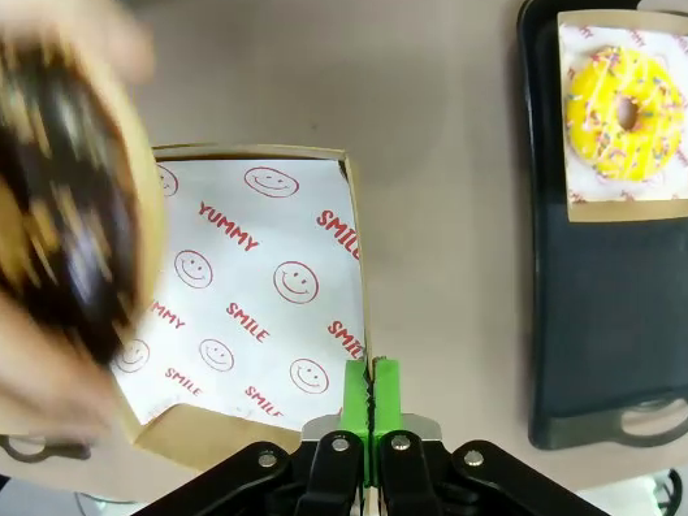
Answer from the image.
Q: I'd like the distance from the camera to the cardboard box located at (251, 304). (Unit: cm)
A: 16.9
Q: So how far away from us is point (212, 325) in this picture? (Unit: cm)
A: 18.0
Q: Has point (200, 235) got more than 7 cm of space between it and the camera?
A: Yes.
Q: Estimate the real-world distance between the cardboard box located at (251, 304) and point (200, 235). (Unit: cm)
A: 3.1
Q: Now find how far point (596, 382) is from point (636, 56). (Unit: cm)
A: 28.7
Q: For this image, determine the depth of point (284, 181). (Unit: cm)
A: 14.7
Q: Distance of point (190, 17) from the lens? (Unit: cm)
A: 31.2
